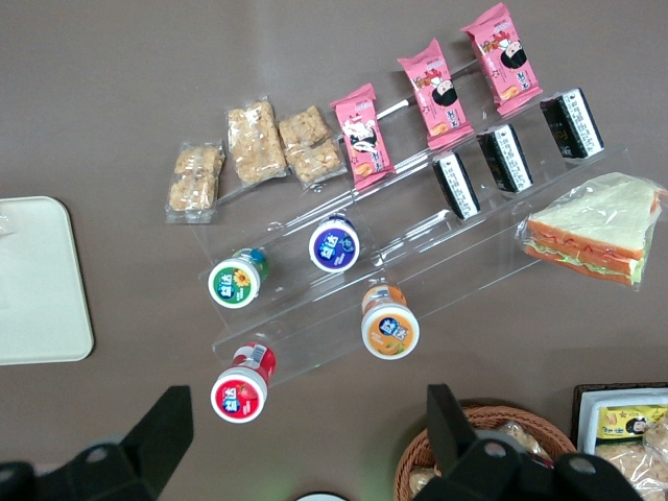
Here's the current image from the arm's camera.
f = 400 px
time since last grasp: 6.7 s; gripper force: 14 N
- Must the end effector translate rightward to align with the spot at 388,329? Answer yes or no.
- yes
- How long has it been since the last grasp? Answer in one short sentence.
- It has been 6.7 s since the last grasp.
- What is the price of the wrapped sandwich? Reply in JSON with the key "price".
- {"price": "can't tell from the photo"}
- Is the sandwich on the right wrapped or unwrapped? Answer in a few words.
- Wrapped in clear plastic.
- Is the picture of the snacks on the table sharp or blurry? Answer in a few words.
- Mostly sharp.
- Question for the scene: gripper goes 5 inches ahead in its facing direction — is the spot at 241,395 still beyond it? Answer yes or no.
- yes
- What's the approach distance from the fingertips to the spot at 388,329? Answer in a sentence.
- The gripper's remaining advance to be level with the spot at 388,329 is 8.9 inches.
